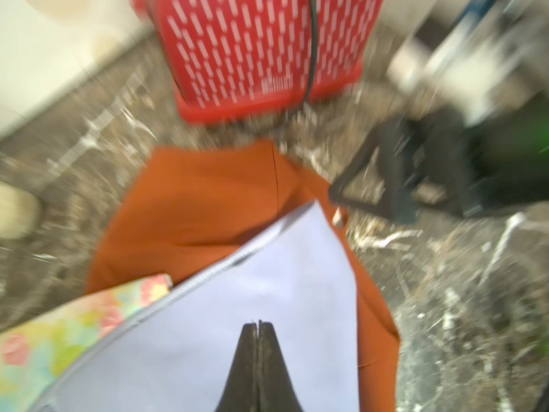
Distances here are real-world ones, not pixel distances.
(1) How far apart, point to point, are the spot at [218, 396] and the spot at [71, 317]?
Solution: around 18.3 centimetres
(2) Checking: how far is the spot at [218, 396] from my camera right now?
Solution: around 23.5 centimetres
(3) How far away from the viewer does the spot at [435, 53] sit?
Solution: around 18.1 centimetres
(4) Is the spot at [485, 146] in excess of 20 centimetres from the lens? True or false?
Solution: false
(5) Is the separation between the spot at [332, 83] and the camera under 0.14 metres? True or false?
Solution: false
